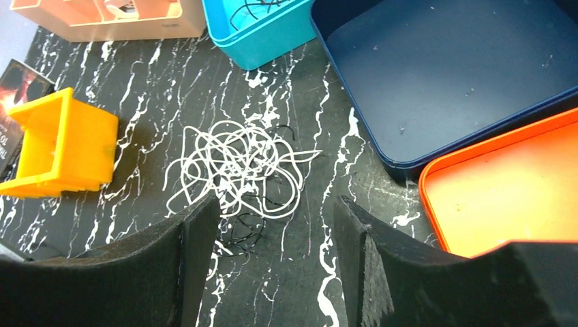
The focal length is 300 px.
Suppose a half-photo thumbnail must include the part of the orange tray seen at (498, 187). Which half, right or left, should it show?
right
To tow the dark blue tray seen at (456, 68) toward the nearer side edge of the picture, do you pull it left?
no
